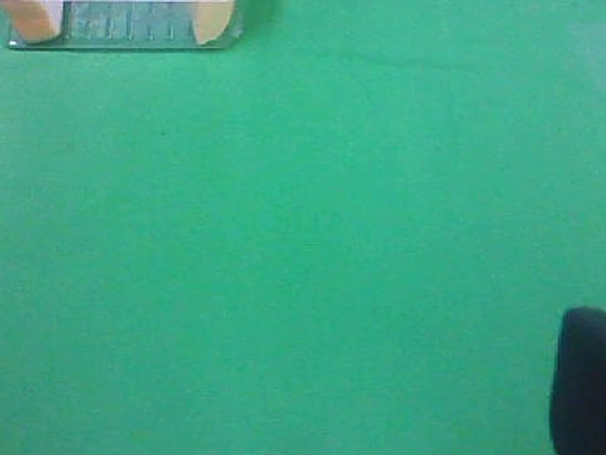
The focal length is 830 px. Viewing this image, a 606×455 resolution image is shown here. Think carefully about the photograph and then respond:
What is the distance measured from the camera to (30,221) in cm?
36.1

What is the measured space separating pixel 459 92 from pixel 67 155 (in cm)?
19.4

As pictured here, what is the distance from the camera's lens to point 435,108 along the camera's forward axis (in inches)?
16.18

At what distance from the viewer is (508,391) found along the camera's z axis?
0.35 metres

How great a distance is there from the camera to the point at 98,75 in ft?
1.32

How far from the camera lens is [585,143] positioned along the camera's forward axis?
409mm

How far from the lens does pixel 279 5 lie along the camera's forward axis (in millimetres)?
436

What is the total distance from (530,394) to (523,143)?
0.401ft

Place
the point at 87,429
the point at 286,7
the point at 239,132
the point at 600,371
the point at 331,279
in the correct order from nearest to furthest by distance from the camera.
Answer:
the point at 600,371 < the point at 87,429 < the point at 331,279 < the point at 239,132 < the point at 286,7

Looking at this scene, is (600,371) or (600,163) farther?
(600,163)

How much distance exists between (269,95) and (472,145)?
0.329 ft

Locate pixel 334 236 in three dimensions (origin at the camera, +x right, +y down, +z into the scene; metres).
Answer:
(0.014, 0.004, 0.372)

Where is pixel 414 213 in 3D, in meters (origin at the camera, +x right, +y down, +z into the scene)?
(0.050, -0.007, 0.382)

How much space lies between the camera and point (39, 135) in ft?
1.26

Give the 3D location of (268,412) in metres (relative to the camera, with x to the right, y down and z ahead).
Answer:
(-0.014, 0.072, 0.333)

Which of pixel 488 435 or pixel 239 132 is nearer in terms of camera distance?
pixel 488 435

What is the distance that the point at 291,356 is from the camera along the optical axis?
1.129ft

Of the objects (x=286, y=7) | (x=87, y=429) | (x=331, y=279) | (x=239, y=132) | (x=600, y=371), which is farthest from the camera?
(x=286, y=7)

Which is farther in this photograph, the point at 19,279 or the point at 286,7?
the point at 286,7

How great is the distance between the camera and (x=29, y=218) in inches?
14.26

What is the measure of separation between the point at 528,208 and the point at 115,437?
0.21 metres

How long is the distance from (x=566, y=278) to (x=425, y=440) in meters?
0.10

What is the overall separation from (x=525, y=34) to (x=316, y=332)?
0.20 meters
